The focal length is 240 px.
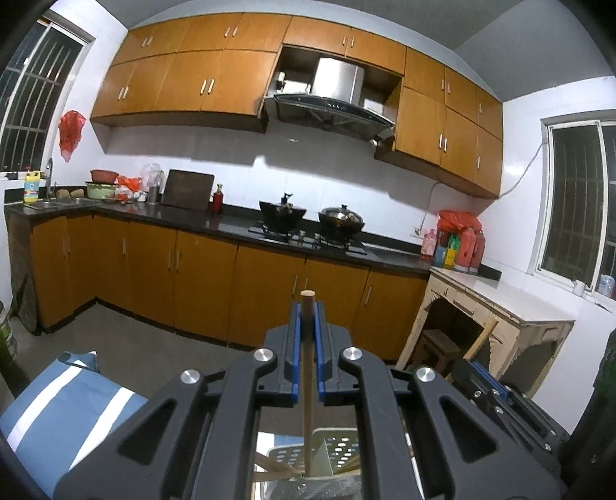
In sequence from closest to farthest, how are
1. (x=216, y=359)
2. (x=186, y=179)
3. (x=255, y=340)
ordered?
1. (x=216, y=359)
2. (x=255, y=340)
3. (x=186, y=179)

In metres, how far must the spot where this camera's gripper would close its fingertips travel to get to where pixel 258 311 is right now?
1.313

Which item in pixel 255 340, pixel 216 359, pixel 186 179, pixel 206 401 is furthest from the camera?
pixel 186 179

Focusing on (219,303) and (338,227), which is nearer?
(219,303)

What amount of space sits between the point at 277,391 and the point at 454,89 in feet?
7.366

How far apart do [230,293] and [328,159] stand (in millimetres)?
1241

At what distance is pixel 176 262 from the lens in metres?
1.264

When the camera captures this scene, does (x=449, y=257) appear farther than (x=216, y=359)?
Yes

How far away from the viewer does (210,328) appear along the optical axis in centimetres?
138.1

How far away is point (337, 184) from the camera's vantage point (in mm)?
1815

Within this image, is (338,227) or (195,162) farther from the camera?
(195,162)

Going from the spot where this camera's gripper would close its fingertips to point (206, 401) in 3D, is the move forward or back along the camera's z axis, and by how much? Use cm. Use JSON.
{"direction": "back", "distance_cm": 6.7}

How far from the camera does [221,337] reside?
1401 millimetres

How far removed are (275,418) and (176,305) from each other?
0.922 meters

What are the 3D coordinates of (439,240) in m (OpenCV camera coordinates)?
(1.154, -0.086, 1.839)

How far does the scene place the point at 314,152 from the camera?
1753mm

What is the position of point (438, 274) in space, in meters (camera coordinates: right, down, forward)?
(0.785, 0.141, 1.256)

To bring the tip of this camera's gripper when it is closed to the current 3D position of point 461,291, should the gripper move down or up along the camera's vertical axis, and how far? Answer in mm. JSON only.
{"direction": "down", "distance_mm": 174}

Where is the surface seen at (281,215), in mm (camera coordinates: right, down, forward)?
(-162, -215, 1440)

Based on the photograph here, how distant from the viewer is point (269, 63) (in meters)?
1.231

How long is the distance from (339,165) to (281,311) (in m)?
1.194

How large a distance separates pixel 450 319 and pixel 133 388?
2032 millimetres

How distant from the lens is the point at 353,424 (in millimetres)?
973

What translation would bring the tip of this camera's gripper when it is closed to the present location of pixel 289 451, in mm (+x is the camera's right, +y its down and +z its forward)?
(-22, 208, 78)

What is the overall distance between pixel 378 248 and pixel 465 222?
0.846 metres

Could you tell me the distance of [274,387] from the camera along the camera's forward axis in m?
0.068

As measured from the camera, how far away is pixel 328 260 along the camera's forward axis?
4.366 feet
